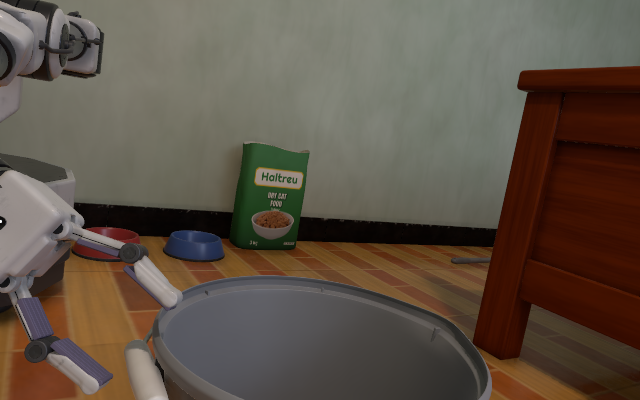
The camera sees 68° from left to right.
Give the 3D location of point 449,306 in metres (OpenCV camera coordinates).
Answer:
(0.381, 0.313, 1.392)

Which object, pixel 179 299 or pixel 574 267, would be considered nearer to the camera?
pixel 179 299

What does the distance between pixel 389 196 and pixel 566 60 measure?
1327 millimetres

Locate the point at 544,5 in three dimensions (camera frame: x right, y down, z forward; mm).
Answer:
(1126, -975, 2375)

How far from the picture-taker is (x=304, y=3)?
172.8 cm

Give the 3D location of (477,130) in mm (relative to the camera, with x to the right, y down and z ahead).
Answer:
(768, -339, 2310)

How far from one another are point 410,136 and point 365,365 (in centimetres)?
168.3

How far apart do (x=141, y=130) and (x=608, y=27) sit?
2597 millimetres

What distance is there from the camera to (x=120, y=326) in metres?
0.922

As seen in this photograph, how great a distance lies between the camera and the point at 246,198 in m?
1.606

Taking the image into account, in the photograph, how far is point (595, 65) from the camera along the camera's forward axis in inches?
105.74

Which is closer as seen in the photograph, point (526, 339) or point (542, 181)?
point (542, 181)

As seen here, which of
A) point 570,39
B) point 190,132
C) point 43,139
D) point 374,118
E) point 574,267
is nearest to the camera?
point 574,267

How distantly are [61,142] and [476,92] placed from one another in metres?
1.768

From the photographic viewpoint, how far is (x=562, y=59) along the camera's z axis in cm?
252.9

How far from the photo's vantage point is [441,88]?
2.141 m

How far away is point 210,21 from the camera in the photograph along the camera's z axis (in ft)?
5.163

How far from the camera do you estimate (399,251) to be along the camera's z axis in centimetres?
203.1

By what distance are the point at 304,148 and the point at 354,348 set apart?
53.89 inches

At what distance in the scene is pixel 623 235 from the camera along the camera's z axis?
0.880m

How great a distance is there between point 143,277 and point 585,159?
35.91 inches

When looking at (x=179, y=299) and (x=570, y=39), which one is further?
(x=570, y=39)

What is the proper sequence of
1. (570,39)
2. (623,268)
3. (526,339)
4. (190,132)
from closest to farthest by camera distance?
1. (623,268)
2. (526,339)
3. (190,132)
4. (570,39)
